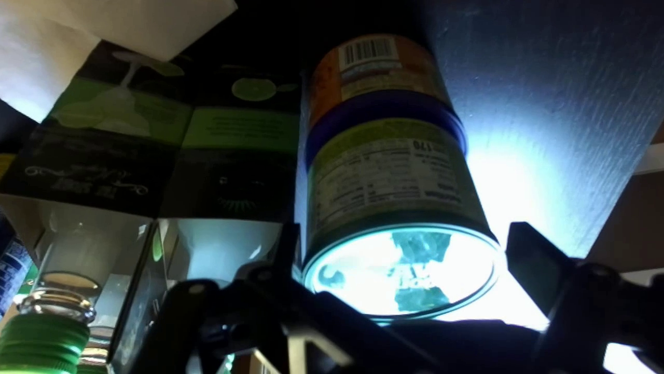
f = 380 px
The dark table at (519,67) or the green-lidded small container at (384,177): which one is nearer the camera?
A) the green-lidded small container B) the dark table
A) the green-lidded small container

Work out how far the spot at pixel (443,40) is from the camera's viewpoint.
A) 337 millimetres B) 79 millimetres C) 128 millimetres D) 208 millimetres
D) 208 millimetres

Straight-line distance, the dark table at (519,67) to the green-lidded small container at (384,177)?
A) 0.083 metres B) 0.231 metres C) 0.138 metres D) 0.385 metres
C) 0.138 metres

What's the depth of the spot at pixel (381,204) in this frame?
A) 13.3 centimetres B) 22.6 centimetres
A) 13.3 centimetres

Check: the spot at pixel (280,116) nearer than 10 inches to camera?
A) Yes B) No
A) Yes

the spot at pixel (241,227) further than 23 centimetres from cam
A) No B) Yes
A) No

